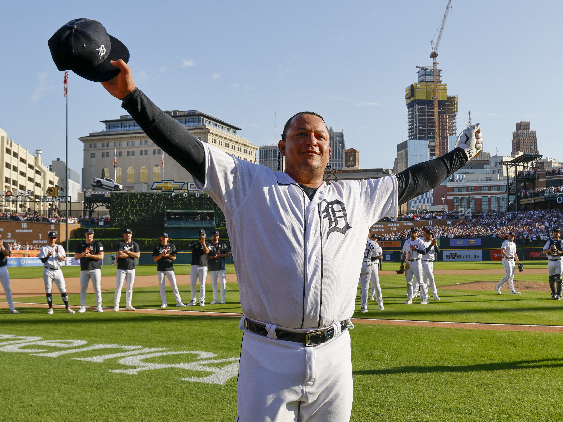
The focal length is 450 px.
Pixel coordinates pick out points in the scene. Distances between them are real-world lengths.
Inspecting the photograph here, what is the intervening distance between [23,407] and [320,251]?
4529mm

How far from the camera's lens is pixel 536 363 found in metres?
6.78

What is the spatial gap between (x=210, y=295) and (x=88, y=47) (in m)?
15.7

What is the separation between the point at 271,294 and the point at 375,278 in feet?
34.9

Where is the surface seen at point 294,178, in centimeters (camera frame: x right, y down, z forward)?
(7, -19, 266)

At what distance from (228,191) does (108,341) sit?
7245 millimetres

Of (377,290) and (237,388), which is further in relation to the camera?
(377,290)

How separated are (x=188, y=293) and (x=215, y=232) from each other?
327cm

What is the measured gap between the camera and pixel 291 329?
2.40 meters

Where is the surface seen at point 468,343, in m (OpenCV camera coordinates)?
(3.43, 2.43, 8.17)

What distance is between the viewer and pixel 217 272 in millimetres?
14666

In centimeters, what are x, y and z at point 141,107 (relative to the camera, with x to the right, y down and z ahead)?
(-70, -51, 223)

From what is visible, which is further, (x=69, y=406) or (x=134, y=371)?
(x=134, y=371)

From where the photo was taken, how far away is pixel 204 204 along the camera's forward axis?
192ft

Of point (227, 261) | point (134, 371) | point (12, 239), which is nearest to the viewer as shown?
point (134, 371)

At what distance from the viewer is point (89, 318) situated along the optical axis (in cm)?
1138

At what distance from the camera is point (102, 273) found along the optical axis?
27.0m

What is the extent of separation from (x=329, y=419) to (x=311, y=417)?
0.10m

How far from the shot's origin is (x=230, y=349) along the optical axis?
7.76 metres

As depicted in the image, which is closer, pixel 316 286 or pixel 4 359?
pixel 316 286

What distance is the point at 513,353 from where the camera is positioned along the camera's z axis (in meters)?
7.42

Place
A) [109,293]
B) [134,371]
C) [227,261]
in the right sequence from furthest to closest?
[227,261] → [109,293] → [134,371]

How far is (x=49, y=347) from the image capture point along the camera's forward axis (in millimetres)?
8073
